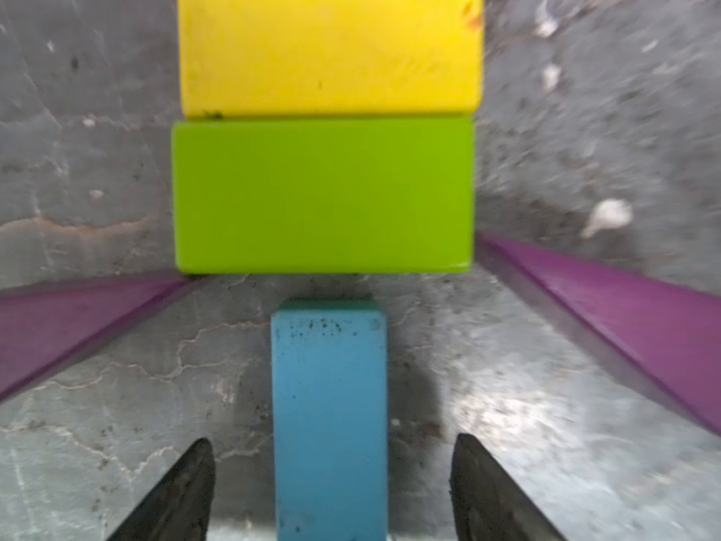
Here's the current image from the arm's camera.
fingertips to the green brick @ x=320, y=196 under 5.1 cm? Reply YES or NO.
NO.
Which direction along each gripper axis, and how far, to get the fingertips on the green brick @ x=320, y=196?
Left 0.003 m, then up 0.064 m, then forward 0.008 m.
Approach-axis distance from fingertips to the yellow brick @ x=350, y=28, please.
0.020 m.
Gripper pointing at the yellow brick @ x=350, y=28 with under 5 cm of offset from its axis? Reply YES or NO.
NO.
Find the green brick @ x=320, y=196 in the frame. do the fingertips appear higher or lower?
Lower.
